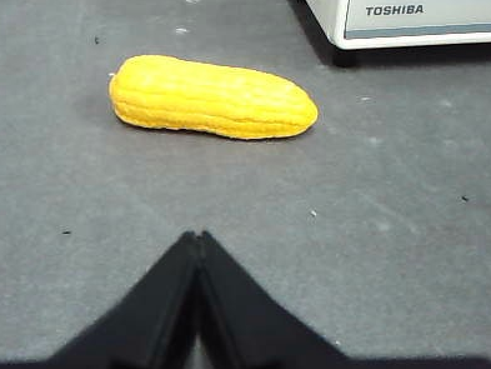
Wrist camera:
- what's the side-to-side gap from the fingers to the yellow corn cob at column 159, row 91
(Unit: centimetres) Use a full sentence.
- The left/right displacement of the yellow corn cob at column 159, row 91 relative to the tool tip is 2.4 centimetres left.
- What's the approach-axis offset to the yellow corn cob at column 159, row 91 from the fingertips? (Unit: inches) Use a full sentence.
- Looking down the gripper's axis, the fingertips are behind the yellow corn cob at column 159, row 91 by 9.3 inches.
